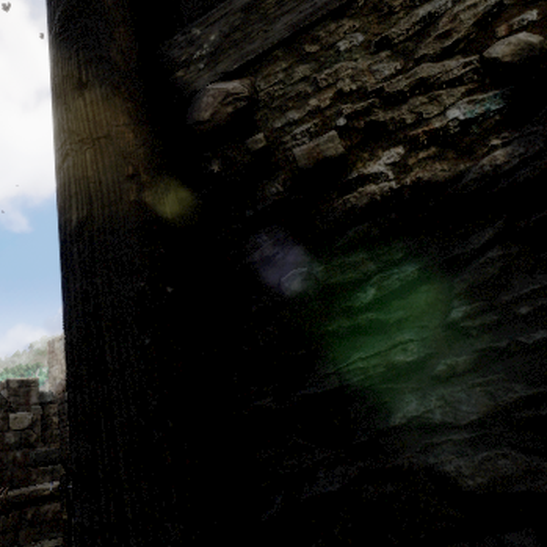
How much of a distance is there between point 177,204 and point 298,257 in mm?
629

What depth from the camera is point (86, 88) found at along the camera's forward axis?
221 centimetres

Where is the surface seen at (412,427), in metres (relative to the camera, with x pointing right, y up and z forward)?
(0.43, -0.47, 1.67)

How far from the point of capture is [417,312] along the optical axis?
177cm

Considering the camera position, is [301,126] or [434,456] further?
[301,126]

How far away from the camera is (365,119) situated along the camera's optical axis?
79.0 inches

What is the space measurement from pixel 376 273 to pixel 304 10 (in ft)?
4.11

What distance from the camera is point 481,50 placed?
189 centimetres

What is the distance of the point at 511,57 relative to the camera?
1.78m

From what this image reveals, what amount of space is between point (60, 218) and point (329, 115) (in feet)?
4.02

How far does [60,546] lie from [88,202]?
13476 millimetres

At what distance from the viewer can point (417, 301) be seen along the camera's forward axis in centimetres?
178

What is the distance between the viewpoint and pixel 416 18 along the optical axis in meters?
2.01

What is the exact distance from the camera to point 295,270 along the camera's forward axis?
1.89 metres

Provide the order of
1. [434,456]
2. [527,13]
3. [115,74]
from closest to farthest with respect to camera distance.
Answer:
[434,456] → [527,13] → [115,74]

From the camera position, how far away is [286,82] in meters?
2.19

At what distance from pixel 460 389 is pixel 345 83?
4.11ft

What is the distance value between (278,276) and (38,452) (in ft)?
46.5

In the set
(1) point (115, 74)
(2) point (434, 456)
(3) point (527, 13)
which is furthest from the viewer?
(1) point (115, 74)

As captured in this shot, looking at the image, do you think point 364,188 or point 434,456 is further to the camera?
point 364,188

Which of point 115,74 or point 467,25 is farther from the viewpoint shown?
point 115,74

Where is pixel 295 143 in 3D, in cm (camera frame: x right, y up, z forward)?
(9, 56, 209)

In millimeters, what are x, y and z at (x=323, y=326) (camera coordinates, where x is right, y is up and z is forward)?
(174, -181, 1857)
